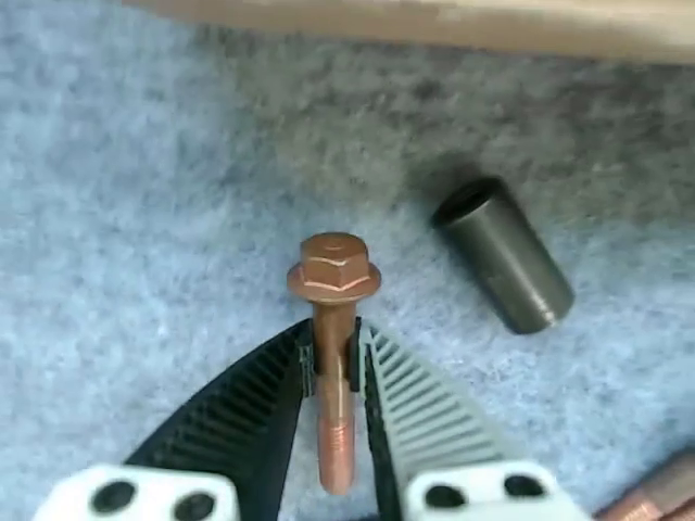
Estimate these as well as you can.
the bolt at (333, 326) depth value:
110 millimetres
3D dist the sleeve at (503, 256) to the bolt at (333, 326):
40 millimetres
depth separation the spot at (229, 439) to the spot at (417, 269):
31 millimetres
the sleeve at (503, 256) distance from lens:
103 millimetres
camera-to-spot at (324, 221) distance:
113 millimetres
